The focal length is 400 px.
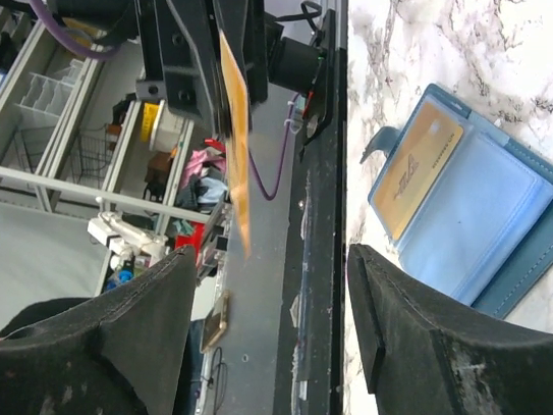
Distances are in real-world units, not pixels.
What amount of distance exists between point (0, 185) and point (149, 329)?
264.6cm

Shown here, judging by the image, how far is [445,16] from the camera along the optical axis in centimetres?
29.0

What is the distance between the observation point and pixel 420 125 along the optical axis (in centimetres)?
27.4

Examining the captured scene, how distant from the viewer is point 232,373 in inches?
24.10

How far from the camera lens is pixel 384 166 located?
0.314 metres

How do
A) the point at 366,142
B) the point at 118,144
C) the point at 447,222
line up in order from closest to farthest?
the point at 447,222, the point at 366,142, the point at 118,144

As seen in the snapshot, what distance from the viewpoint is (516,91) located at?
0.209m

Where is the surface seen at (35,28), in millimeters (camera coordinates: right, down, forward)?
(-1411, -1048, 2339)

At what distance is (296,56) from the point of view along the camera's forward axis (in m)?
0.504

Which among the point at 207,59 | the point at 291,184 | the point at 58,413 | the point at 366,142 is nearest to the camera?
the point at 58,413

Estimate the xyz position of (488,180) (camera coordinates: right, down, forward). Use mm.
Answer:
(108, -13, 199)

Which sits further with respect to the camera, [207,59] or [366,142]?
[366,142]

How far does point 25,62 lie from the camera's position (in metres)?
2.215

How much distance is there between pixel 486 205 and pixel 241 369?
47.1 centimetres

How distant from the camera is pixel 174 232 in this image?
2406 mm

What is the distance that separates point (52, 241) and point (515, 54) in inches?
109.60

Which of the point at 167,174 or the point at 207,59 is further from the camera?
the point at 167,174

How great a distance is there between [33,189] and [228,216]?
175.0 cm

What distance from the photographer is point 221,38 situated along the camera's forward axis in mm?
181

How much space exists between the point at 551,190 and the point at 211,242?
905 millimetres

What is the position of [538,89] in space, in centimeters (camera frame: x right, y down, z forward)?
(13.3, -6.0, 19.6)

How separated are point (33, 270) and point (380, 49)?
104.04 inches

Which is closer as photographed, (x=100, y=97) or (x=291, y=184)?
(x=291, y=184)
